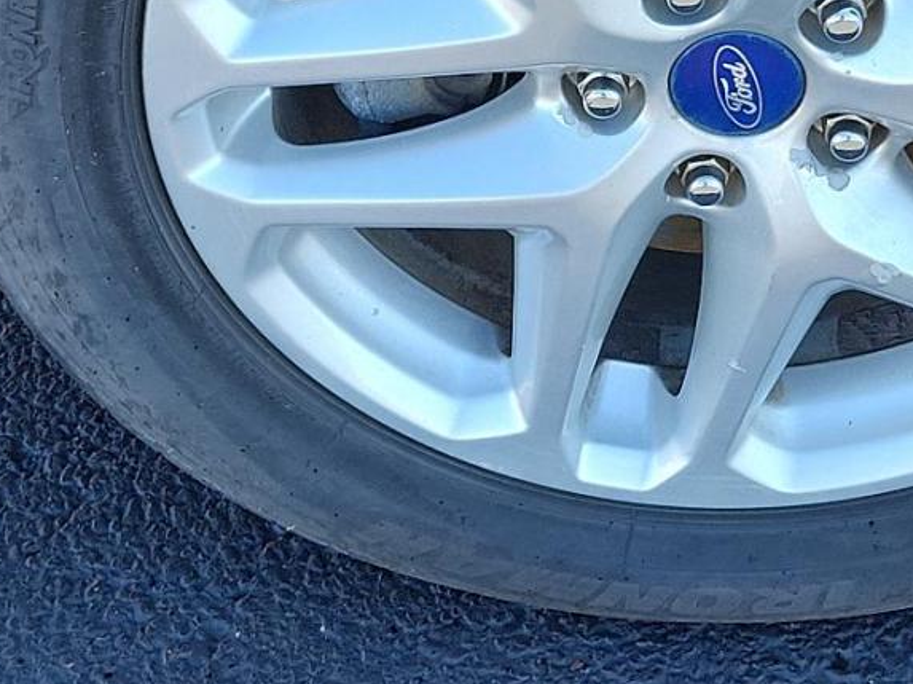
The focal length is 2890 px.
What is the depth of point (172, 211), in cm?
120.5
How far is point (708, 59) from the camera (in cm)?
116.1
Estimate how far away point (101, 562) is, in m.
1.352
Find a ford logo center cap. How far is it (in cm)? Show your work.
Pixel: (736, 83)
Edge pixels: (671, 86), (805, 82)
Size in the image = √((805 − 671)² + (86 − 82)²) = 134 px
True size ≈ 5.4 cm
Depth = focal length × true size / size in the image = 2890 × 5.4 / 134 = 116.5 cm
